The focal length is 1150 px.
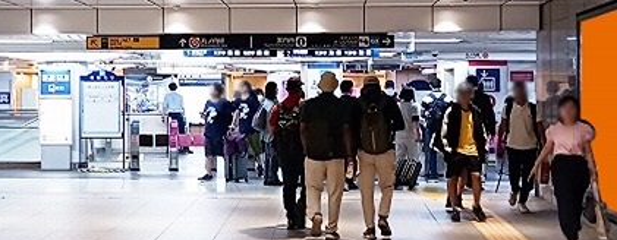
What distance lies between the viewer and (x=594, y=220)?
11129 mm

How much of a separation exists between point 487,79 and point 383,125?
15.8 metres

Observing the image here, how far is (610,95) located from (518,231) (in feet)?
5.62

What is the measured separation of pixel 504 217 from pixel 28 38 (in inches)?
427

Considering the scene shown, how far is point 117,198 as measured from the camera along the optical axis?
1639 cm

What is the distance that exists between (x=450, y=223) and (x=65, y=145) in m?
11.7

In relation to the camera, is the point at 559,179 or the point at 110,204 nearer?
the point at 559,179

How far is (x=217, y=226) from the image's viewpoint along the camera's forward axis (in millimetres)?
12761

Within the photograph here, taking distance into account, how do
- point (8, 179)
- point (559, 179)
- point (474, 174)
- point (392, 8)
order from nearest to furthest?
point (559, 179) < point (474, 174) < point (392, 8) < point (8, 179)

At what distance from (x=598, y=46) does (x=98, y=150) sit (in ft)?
49.0

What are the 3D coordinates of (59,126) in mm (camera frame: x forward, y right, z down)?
(22981, -5033, 129)

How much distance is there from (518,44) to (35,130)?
35.0 ft

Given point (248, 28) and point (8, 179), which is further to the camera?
point (8, 179)

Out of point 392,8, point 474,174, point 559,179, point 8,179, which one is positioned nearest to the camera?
point 559,179

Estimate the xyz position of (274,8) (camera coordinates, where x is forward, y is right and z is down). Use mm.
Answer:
(17060, -504, -1645)

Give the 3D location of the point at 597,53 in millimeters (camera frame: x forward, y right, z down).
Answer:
(12449, 2944, -684)

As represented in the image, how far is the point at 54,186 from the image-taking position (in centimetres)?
1853

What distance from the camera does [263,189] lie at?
60.0 ft

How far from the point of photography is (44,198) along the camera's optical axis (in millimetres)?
16229

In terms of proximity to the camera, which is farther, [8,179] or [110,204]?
[8,179]

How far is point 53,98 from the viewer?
74.1 feet

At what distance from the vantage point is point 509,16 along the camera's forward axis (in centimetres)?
1654

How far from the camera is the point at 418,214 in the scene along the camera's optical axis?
14394mm
